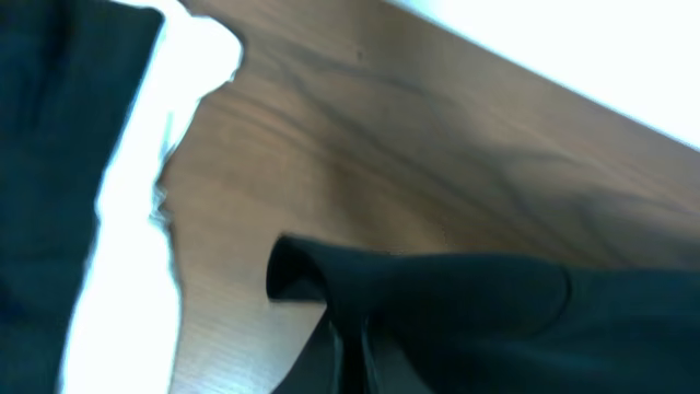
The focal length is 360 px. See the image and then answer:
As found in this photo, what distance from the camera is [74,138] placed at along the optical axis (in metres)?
0.241

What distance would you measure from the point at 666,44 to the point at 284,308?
34.3 centimetres

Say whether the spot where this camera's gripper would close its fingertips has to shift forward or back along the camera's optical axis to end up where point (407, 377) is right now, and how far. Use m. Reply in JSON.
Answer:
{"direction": "back", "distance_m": 0.037}

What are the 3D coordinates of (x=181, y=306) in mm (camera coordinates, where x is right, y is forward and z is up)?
(-121, 250, -77)

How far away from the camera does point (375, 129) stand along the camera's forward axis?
0.971 feet

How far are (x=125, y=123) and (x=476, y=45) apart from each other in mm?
298

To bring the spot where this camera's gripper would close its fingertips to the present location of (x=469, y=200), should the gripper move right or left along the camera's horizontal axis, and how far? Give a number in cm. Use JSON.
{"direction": "right", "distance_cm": 9.8}

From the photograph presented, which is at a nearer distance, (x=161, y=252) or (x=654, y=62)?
(x=161, y=252)

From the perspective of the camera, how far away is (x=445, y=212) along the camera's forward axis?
0.291 m

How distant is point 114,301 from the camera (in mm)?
235

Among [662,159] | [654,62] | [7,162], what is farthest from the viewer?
[662,159]

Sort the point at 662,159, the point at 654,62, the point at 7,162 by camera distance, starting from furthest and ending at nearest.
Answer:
the point at 662,159 > the point at 654,62 > the point at 7,162

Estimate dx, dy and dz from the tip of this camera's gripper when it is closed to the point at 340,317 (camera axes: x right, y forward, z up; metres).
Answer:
(-0.002, -0.012, 0.005)

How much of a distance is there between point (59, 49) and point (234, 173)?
0.493ft

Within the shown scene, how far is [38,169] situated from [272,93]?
16.7 centimetres

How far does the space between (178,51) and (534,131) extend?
303 millimetres

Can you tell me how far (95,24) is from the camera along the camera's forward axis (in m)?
0.265

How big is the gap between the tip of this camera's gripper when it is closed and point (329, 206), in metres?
0.187

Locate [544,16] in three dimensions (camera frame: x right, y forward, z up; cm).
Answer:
(15.2, 28.0, 14.4)

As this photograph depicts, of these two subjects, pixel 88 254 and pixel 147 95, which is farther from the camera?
pixel 147 95

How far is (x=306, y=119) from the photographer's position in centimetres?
28.9

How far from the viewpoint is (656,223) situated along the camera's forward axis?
317 mm

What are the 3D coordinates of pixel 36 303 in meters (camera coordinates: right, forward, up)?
(-0.199, 0.221, -0.067)

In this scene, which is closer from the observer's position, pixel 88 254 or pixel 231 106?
pixel 88 254

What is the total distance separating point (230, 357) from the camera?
0.817 feet

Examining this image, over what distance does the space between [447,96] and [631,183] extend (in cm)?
18.7

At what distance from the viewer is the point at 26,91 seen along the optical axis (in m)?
0.241
